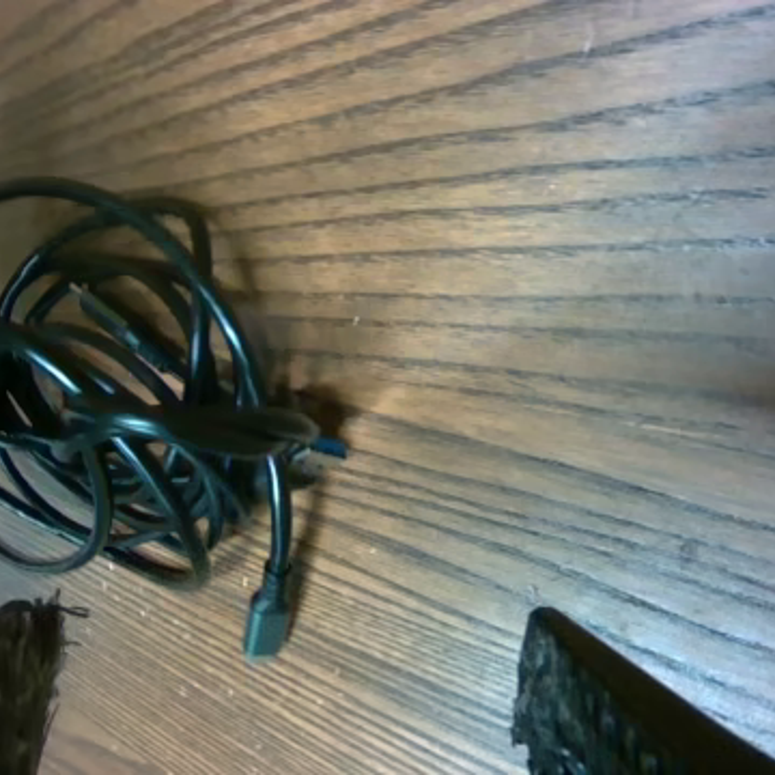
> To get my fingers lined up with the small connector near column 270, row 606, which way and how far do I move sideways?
Left 0.7 centimeters.
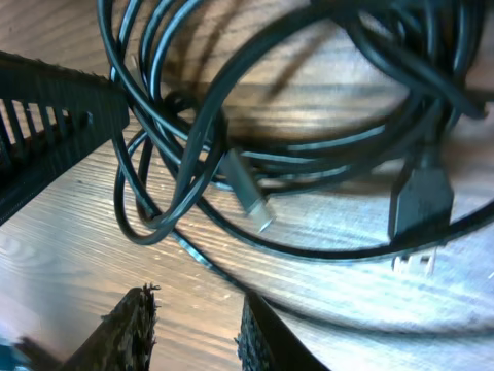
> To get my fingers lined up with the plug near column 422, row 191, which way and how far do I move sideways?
Right 6.9 centimeters.
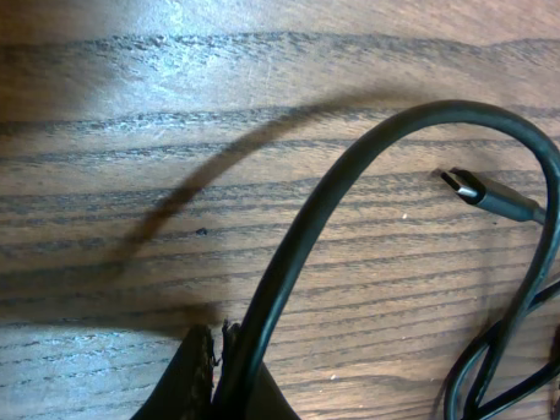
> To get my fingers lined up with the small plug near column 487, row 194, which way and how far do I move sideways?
Right 7.7 centimeters.
